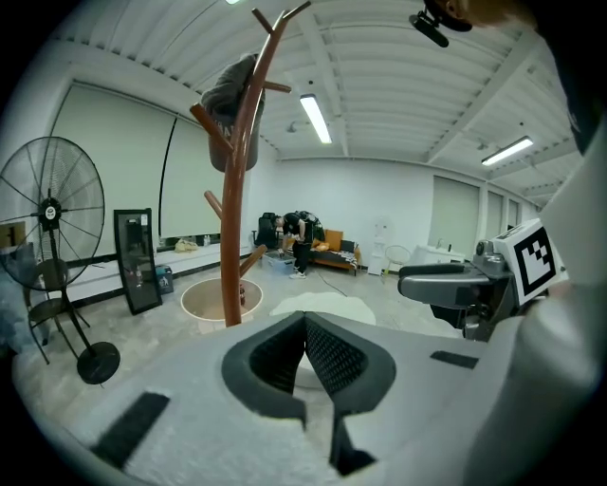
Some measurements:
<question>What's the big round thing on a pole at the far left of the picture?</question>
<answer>a black floor fan</answer>
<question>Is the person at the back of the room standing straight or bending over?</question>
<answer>The person is bending over.</answer>
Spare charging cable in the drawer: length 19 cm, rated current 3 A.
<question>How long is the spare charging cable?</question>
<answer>19 cm</answer>
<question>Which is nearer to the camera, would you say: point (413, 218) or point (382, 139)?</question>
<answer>Point (382, 139).</answer>
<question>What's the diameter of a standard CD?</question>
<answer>120 mm</answer>
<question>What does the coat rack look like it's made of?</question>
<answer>It looks like reddish-brown wood.</answer>
